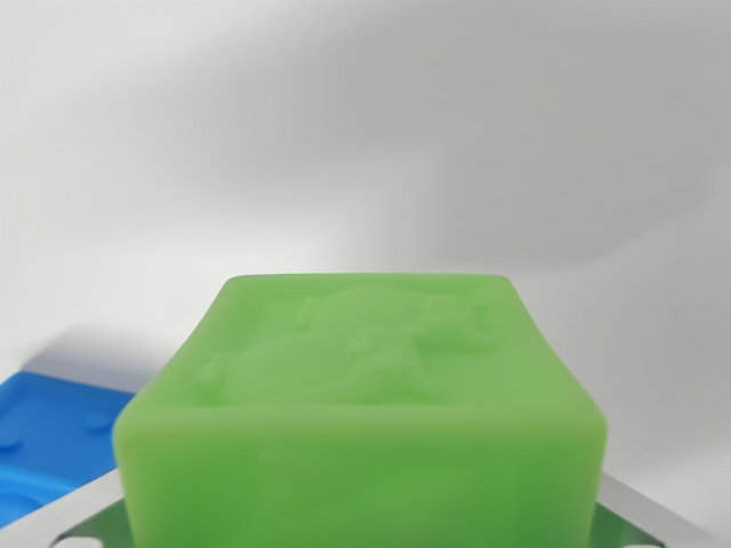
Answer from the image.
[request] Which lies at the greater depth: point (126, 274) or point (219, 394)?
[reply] point (126, 274)
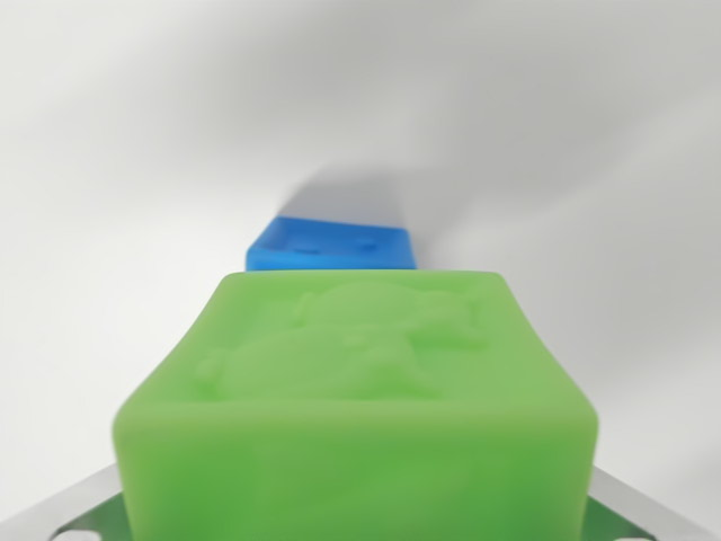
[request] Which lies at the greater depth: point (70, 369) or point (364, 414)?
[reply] point (70, 369)
